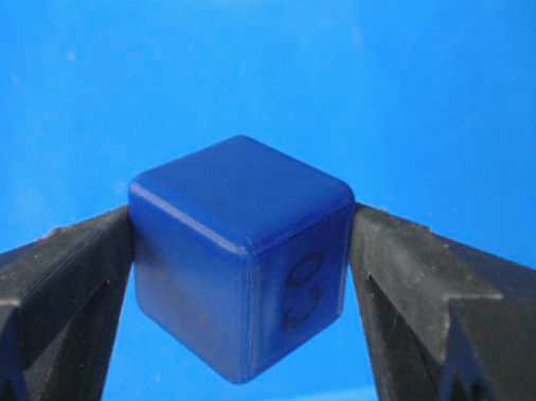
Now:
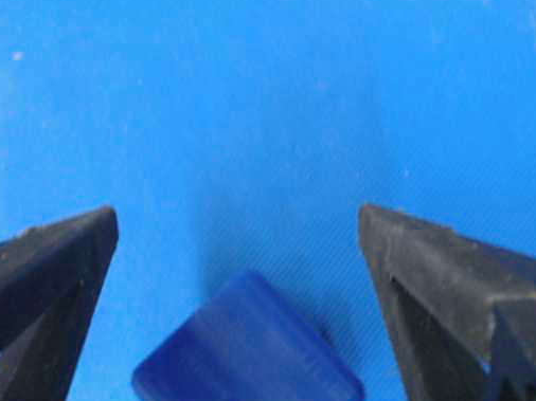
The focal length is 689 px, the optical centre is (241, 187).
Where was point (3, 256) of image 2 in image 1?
on the gripper
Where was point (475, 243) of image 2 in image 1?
on the gripper
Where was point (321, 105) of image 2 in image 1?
[246, 85]
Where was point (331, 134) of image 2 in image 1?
[252, 101]
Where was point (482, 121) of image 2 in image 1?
[334, 92]
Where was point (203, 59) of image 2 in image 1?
[177, 60]
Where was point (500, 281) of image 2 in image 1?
on the gripper
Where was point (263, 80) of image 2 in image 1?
[212, 72]
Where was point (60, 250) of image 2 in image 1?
on the gripper
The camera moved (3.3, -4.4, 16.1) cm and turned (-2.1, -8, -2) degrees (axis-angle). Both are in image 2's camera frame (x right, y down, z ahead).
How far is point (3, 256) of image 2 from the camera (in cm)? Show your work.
Same point in image 1: it moves with the camera, so can't triangulate
Depth ≈ 11.2 cm
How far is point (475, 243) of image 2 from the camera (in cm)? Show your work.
Same point in image 1: it moves with the camera, so can't triangulate
Depth ≈ 11.8 cm
